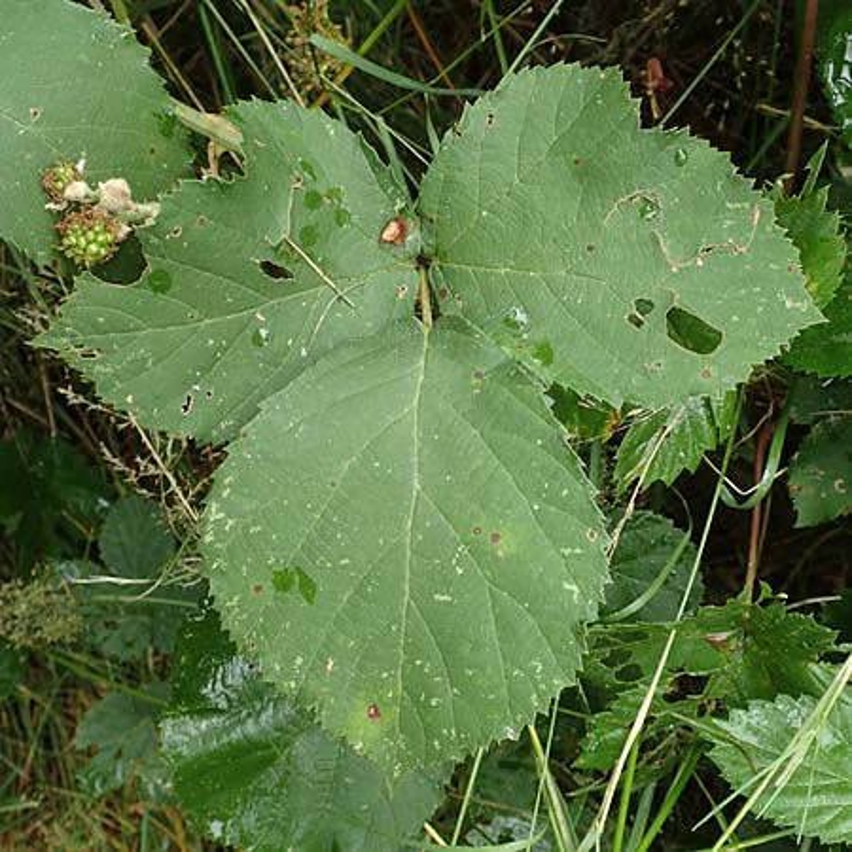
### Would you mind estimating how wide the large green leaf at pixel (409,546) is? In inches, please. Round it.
3

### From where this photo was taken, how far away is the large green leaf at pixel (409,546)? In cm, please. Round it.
34

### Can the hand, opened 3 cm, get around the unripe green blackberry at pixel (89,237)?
yes

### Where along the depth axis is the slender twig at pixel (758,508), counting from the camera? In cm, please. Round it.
43

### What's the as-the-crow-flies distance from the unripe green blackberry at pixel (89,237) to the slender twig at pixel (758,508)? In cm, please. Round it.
17

